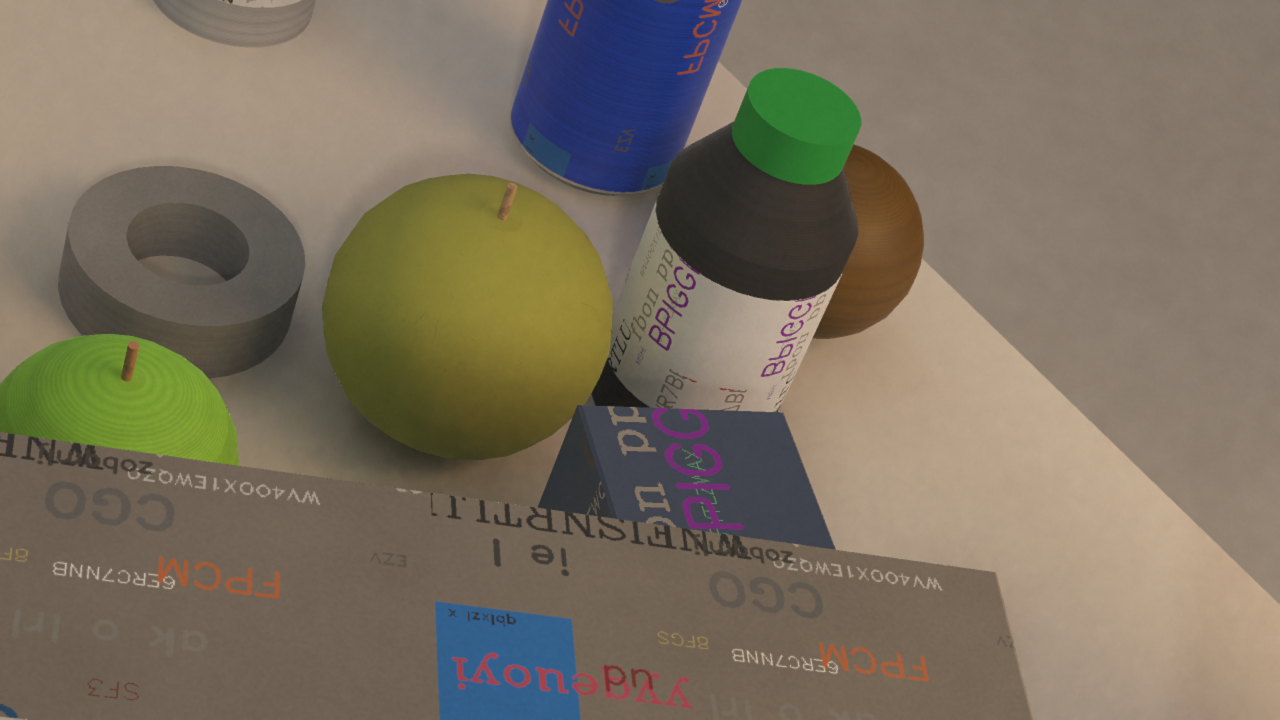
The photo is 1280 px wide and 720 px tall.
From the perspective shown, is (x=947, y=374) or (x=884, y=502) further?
(x=947, y=374)

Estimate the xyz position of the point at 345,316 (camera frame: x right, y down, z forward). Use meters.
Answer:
(-0.073, -0.011, 0.627)

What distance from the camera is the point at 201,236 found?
2.231 feet

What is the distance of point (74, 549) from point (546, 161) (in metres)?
0.406

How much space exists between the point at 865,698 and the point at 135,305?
31.0 cm

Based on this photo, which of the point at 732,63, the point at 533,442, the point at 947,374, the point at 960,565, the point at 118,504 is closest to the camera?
the point at 118,504

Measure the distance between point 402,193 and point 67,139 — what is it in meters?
0.122

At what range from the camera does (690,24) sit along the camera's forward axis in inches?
28.15

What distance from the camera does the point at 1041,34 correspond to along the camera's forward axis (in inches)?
83.83

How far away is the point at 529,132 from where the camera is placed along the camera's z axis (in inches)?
29.62

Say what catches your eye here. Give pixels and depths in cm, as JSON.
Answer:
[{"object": "bottle", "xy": [738, 255], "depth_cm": 63.6}]

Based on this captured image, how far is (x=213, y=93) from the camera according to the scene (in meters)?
0.740

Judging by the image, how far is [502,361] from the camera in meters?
0.616

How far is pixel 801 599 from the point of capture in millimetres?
393

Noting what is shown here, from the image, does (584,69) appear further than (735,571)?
Yes

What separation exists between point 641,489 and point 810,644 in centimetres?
18.7

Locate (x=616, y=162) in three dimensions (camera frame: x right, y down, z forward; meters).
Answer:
(-0.007, -0.058, 0.746)

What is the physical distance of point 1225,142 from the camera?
2.091 m
